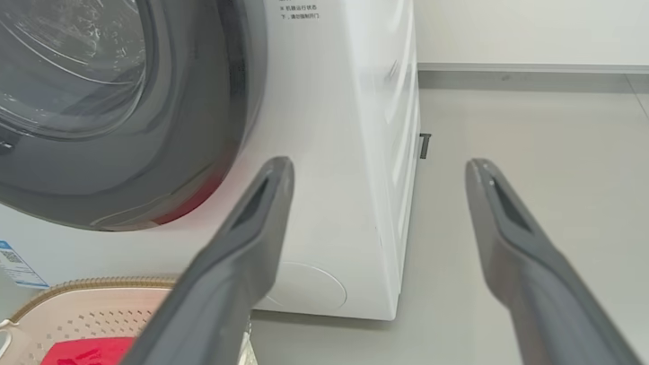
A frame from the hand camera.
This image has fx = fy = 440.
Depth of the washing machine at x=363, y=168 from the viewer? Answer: 0.387 meters
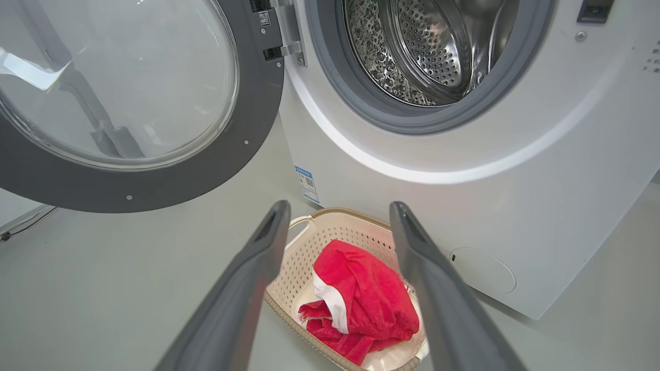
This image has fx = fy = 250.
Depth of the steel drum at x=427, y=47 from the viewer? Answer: 0.638 meters
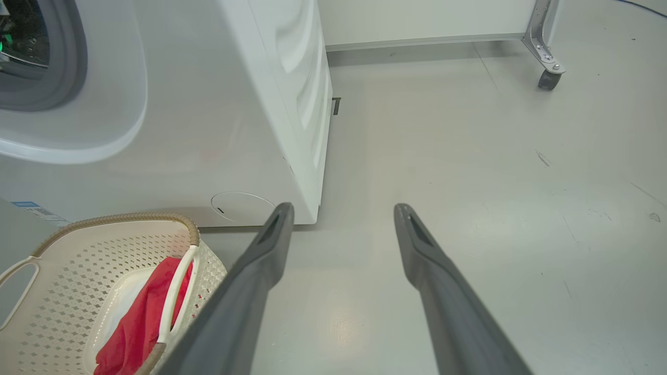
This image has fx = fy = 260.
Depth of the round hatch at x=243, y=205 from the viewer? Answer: 0.409 meters
